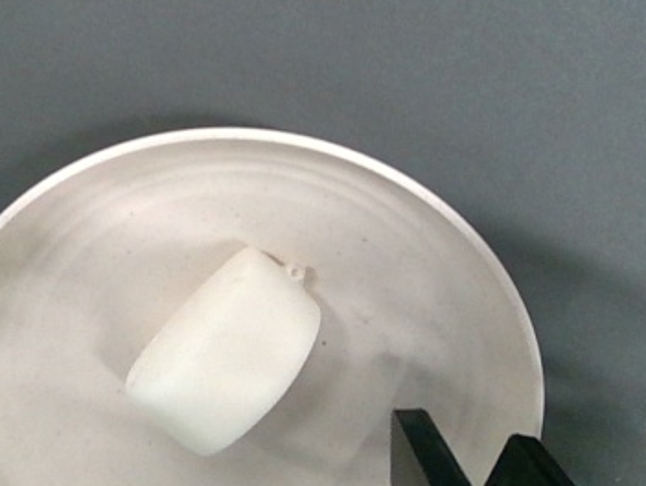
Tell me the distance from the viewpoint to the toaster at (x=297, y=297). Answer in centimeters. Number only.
No toaster in view.
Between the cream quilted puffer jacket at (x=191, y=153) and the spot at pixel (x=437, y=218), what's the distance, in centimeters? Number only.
Can't see any cream quilted puffer jacket.
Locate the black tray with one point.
Black tray not visible.
How far into the scene is the spot at pixel (x=242, y=157), counting from the camera, in centimeters? Number only.
21.3
What is the distance between the camera and the plate at (x=41, y=291), in centimeters? Number only.
22.3
What depth would a depth sensor at the camera report for the spot at pixel (x=207, y=67), in centimeters? Number only.
21.6
